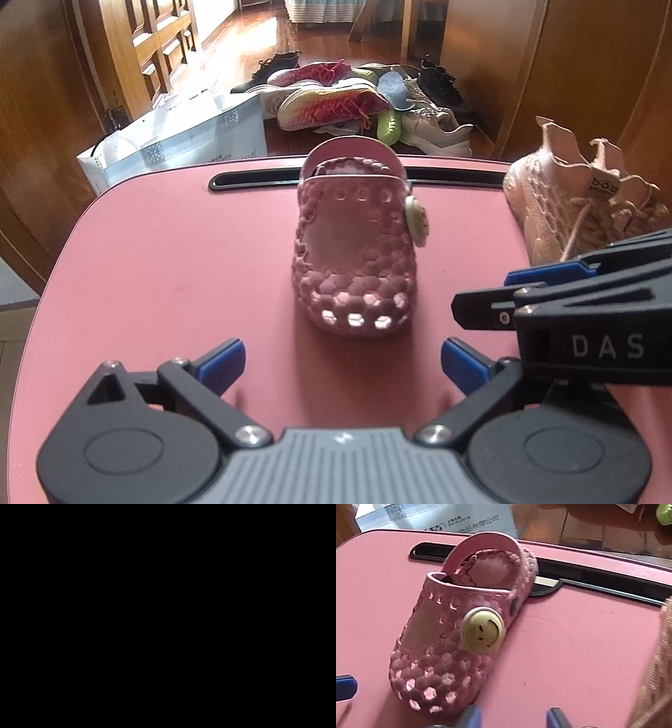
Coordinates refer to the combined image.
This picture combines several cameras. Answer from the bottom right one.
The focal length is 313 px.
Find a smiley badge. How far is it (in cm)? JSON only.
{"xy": [482, 629], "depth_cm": 17.5}
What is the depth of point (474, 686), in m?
0.188
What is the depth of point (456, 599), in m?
0.181
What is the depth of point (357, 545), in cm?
35.2
